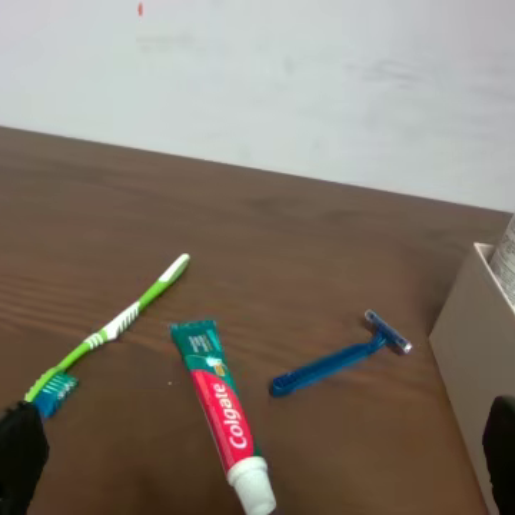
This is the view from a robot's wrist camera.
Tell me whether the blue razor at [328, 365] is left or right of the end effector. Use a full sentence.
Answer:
The lateral correction needed for the blue razor at [328, 365] is to the right.
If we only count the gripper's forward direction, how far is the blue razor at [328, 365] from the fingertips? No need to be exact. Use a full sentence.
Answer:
Along the tool axis, the blue razor at [328, 365] sits beyond the tool tip by 0.19 m.
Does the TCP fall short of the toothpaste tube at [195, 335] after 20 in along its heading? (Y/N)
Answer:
N
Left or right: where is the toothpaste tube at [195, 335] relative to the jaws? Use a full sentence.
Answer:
In the photo, the toothpaste tube at [195, 335] is found to the left of the gripper.
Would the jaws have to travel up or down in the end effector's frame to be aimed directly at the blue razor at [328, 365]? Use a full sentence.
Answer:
For pointing at the blue razor at [328, 365], the required vertical shift in gripper coordinates is down.
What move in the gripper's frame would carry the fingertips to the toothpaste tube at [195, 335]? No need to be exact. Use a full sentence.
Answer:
In gripper coordinates, the offset from the fingertips to the toothpaste tube at [195, 335] is 0.04 m left, 0.12 m down and 0.20 m forward.
